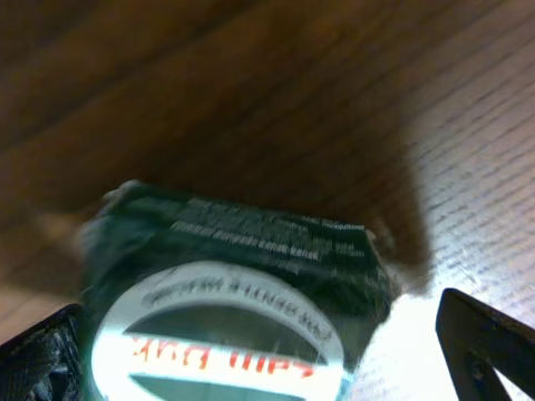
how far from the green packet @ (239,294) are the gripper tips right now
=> 2.6 cm.
